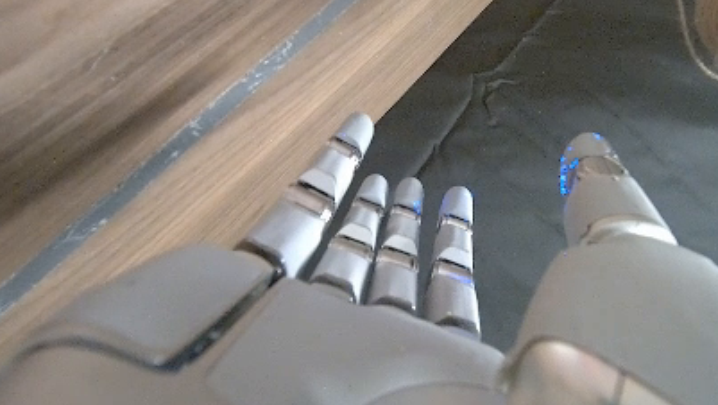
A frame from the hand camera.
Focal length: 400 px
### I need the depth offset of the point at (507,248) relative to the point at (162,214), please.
Approx. 23.1 cm.

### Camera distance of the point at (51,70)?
Approx. 15.0 cm.

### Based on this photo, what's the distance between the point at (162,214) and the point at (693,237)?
Approx. 66.1 cm.

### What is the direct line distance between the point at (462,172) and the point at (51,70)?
Approx. 43.8 cm.

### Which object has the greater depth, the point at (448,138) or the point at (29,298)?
The point at (448,138).

